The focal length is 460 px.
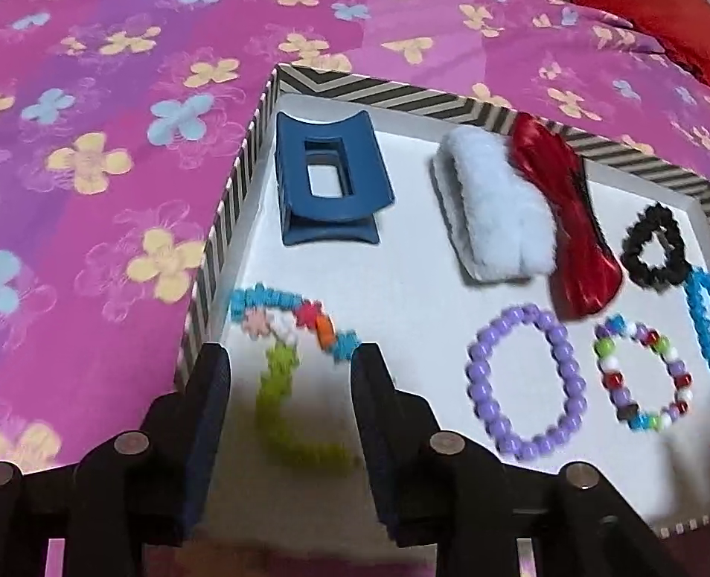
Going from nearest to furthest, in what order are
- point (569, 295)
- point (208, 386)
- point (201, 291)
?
point (208, 386) → point (201, 291) → point (569, 295)

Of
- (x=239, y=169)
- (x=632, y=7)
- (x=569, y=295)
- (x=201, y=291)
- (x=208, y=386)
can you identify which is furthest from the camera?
(x=632, y=7)

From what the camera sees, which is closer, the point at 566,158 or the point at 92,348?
the point at 92,348

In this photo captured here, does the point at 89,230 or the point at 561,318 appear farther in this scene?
the point at 561,318

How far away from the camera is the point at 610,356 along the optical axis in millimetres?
209

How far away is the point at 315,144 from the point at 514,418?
163 mm

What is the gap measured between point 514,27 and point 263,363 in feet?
1.264

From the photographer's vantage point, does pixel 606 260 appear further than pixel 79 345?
Yes

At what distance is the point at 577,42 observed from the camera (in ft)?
1.232

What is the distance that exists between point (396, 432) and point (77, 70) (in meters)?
0.322

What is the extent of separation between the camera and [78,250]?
18.8 cm

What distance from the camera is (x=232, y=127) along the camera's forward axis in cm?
24.4

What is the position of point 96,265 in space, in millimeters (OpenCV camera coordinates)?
(-119, -9, 187)

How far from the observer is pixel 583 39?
38.0cm

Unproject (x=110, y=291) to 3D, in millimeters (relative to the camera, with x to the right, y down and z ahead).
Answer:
(-108, 3, 183)

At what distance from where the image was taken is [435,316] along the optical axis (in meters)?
0.207

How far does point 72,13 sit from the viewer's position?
0.296 metres

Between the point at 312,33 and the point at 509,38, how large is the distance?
0.177 metres

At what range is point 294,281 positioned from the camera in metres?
0.201

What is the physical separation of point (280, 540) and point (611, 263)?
202 mm

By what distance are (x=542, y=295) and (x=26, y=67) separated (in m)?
0.384

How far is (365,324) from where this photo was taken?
19.8 cm

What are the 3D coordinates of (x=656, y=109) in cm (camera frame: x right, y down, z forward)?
(33.1, -17.6, 38.4)
